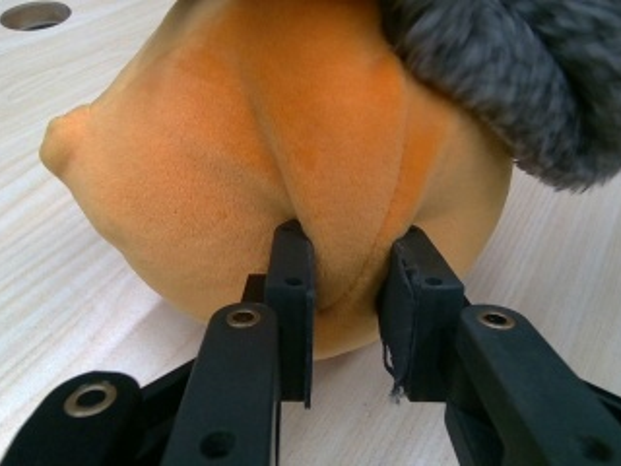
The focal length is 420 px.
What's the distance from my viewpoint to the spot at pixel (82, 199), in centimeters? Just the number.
10.9
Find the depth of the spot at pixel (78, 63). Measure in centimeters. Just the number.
28.3
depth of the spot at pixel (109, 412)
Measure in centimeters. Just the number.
5.6
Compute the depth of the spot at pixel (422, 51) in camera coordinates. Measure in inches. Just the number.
3.4
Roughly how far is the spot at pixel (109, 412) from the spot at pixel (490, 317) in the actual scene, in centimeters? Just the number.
6.1
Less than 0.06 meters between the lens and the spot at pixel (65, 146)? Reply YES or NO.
NO
